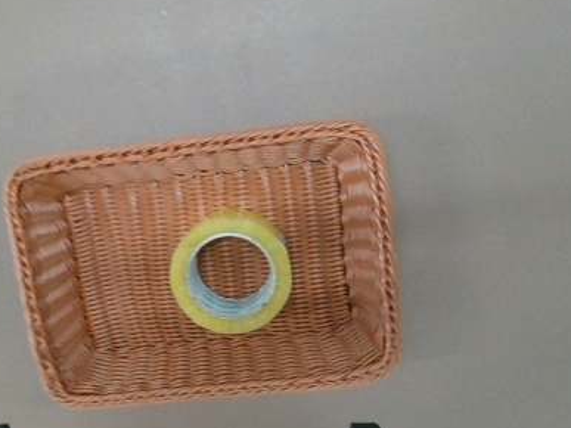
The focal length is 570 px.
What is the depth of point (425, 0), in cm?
52.5
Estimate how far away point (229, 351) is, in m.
0.581
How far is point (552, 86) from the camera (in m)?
0.531
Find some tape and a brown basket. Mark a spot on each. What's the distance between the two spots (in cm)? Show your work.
Tape: at (225, 316), depth ≈ 55.3 cm
Brown basket: at (101, 217), depth ≈ 57.8 cm
Gap across the image ≈ 15.7 cm
Depth gap = 57.8 − 55.3 = 2.5 cm
Distance = √(gap across the image² + depth gap²) = √(15.7² + 2.5²) = 15.9 cm
